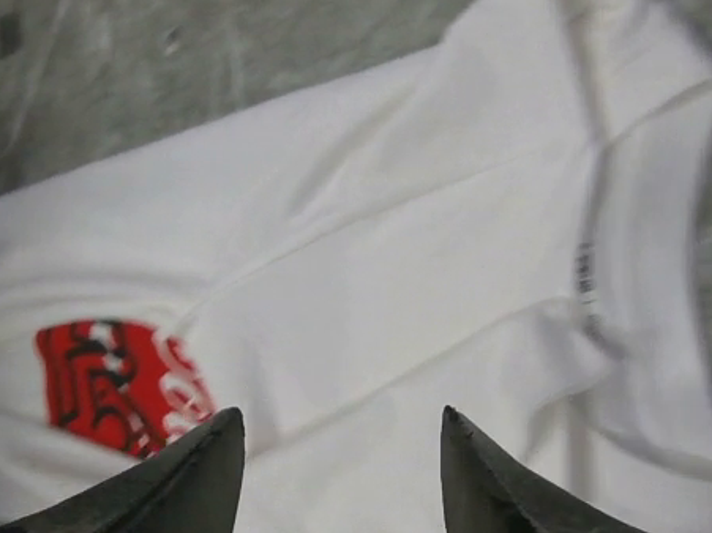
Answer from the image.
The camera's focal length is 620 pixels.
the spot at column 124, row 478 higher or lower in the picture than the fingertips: lower
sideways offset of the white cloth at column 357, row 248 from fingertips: right by 0.2 centimetres
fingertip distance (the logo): 29.7 centimetres
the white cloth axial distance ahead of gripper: 16.2 centimetres
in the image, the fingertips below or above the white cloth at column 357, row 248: below
